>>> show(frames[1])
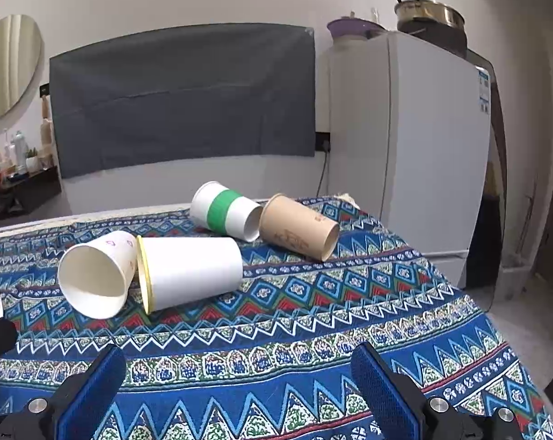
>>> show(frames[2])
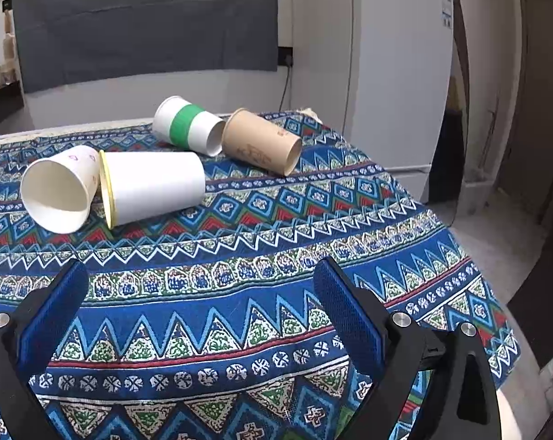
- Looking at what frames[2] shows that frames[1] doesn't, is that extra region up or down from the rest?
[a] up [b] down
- b
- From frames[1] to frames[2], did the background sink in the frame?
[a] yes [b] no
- b
